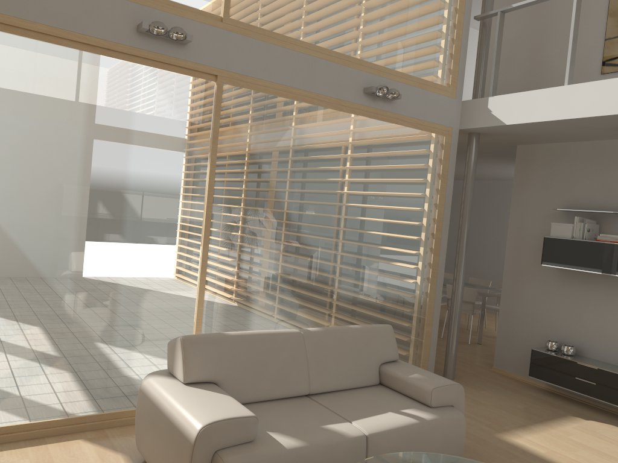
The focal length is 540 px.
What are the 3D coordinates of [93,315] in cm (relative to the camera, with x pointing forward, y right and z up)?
(374, -150, -59)

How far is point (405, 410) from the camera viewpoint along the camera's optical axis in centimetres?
355

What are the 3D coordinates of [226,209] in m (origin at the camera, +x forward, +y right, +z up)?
(4.21, -0.65, 0.17)

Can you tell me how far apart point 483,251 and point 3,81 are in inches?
382

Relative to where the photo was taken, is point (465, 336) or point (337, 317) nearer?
point (337, 317)

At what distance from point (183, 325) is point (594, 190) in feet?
14.2

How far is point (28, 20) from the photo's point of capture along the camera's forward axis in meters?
3.34

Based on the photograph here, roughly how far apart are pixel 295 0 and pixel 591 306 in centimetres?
418

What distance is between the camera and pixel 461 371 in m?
6.25

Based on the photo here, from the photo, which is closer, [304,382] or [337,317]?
[304,382]

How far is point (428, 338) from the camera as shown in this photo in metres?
5.65

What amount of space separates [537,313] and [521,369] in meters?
0.69

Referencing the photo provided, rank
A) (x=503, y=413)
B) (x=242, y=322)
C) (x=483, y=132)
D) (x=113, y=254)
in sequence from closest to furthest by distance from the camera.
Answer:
(x=113, y=254) → (x=242, y=322) → (x=503, y=413) → (x=483, y=132)

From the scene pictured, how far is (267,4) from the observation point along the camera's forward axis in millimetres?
4271

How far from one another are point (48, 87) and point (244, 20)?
61.1 inches

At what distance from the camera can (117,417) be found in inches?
153

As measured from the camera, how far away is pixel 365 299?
16.8ft

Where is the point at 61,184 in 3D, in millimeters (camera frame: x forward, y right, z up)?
(3551, -1640, 314)

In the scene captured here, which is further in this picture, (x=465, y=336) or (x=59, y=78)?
(x=465, y=336)

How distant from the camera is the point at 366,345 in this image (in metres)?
4.01

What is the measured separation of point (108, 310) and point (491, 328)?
7125 mm

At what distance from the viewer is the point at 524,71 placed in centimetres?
631

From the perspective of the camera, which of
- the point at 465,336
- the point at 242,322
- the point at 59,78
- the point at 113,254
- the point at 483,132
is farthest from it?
the point at 465,336
